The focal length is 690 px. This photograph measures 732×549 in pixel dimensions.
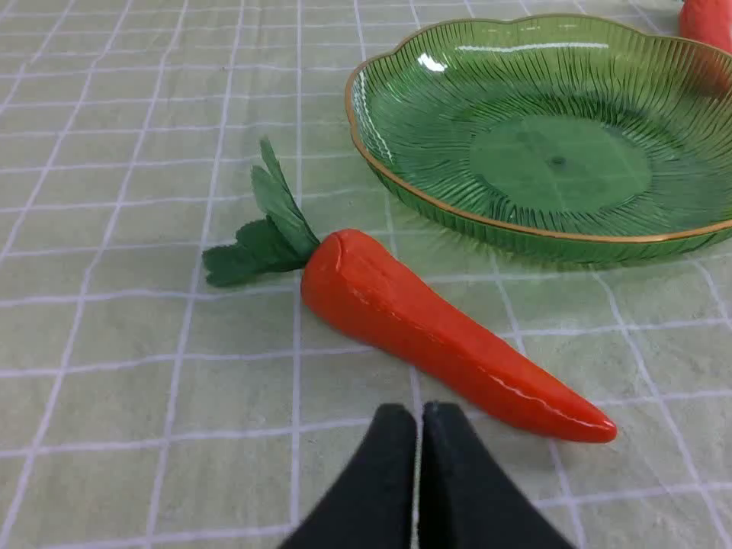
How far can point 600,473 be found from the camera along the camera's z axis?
0.24 meters

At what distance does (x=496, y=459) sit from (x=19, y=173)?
0.31 meters

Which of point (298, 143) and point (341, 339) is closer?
point (341, 339)

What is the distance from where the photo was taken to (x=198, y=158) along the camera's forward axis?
1.328 ft

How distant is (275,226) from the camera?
12.74 inches

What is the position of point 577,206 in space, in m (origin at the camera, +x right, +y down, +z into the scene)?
(0.113, -0.036, 0.361)

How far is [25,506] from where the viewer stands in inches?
9.46

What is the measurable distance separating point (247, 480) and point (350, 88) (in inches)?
8.69

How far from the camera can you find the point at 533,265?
32.7cm

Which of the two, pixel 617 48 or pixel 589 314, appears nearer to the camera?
pixel 589 314

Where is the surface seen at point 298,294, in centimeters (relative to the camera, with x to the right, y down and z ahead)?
(-3.1, 0.9, 31.7)

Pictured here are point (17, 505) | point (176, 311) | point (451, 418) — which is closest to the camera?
point (451, 418)

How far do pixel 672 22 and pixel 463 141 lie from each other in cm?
26.7

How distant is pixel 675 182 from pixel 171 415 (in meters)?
0.29

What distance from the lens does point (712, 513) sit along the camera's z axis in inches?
9.00

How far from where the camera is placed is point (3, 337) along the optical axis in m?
0.30

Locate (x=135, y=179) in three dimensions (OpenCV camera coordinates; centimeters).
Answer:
(-12.7, -5.2, 39.1)

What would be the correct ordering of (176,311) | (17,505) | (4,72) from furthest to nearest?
1. (4,72)
2. (176,311)
3. (17,505)

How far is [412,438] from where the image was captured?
101mm

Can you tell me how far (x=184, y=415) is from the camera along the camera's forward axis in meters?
0.27

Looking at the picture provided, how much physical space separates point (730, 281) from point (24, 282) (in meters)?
0.33

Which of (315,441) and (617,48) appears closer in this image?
(315,441)

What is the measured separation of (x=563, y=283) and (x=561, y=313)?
2.0 centimetres
